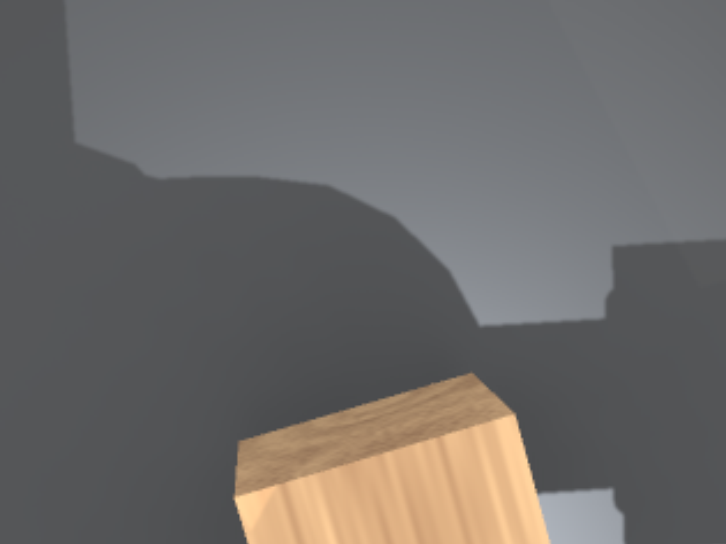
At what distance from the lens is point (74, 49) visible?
176mm

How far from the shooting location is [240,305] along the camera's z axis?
0.591 feet

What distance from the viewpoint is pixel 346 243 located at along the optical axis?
18.1cm

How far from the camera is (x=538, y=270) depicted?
18.3 cm

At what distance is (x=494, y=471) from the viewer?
0.499 feet

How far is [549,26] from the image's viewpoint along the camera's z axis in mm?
180

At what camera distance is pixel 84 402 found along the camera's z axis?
180 millimetres

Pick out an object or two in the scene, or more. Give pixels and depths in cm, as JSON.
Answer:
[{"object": "bin", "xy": [392, 139], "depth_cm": 18.0}]
